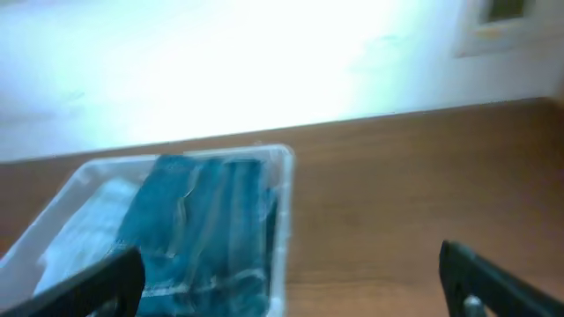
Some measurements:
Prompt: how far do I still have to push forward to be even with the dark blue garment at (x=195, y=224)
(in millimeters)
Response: Roughly 241 mm.

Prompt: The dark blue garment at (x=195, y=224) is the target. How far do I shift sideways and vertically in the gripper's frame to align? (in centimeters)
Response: The gripper should go 11.6 cm left and 17.3 cm down.

